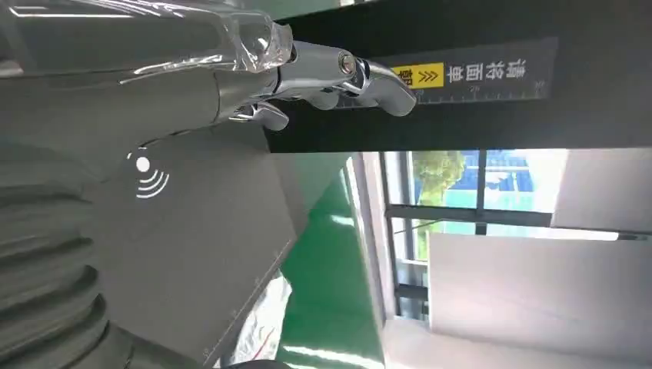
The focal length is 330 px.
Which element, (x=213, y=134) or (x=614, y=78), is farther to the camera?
(x=213, y=134)

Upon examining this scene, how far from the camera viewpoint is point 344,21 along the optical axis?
29.1 cm

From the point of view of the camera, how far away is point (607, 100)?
23.8cm

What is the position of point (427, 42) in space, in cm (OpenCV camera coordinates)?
(7.9, -11.8, 27.0)

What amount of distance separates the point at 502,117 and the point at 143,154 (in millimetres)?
288

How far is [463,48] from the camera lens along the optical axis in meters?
0.261

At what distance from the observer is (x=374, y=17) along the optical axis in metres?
0.278

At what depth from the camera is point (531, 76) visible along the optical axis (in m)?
0.251

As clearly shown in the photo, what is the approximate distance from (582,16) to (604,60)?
0.035 metres

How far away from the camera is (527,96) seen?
10.15 inches

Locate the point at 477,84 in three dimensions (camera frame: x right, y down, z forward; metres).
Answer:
(0.119, -0.084, 0.269)

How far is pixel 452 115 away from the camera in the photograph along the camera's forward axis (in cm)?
28.8

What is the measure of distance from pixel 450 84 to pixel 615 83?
0.112m

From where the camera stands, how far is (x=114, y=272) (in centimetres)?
23.0

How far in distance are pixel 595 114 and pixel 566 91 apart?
0.028 m

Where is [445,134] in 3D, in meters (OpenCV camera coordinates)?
(0.103, -0.047, 0.298)

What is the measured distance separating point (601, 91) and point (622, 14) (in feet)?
0.161

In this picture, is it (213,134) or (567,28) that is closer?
(567,28)

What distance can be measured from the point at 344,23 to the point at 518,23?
0.138m

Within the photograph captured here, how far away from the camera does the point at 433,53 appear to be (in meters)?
0.272
